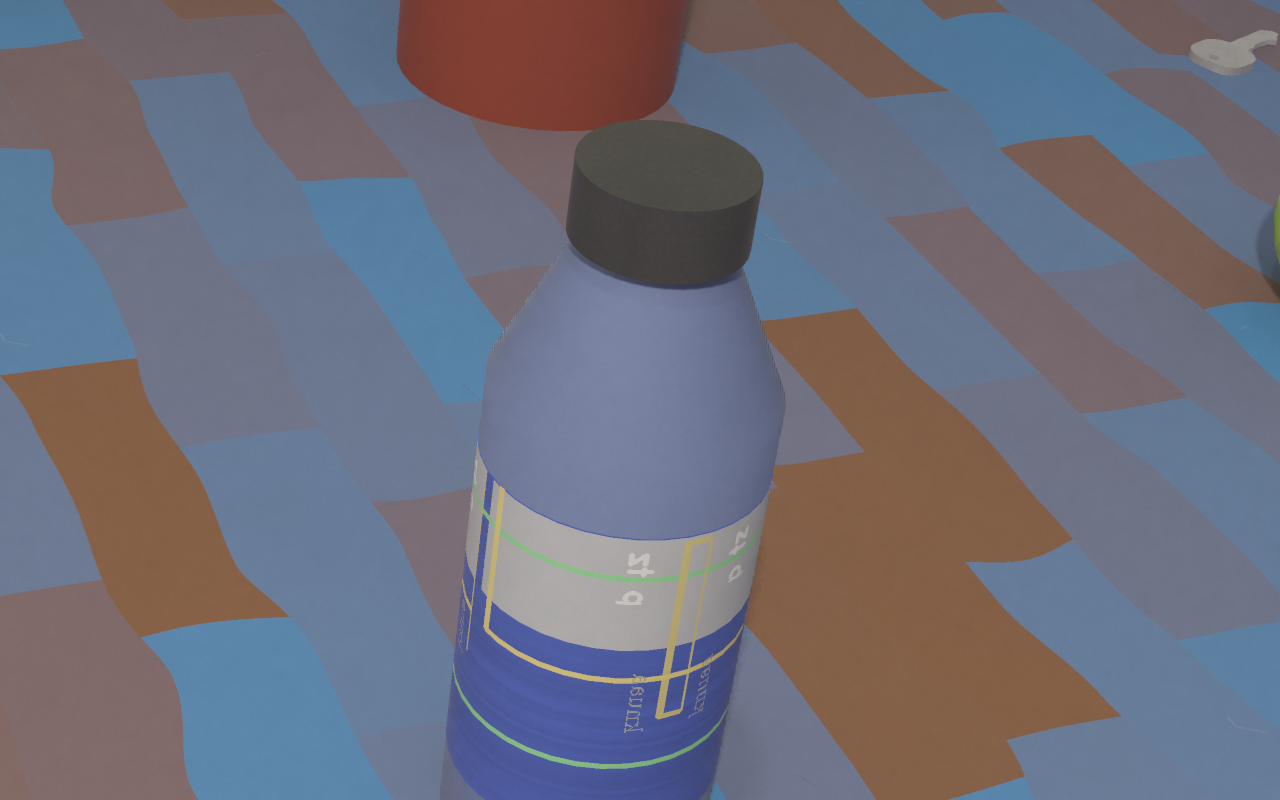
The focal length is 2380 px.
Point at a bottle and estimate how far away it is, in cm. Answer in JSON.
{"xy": [619, 487], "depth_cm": 37.7}
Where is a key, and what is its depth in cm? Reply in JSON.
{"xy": [1231, 53], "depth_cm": 77.5}
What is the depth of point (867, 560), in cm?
52.3
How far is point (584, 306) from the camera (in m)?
0.38
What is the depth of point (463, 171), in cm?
64.8
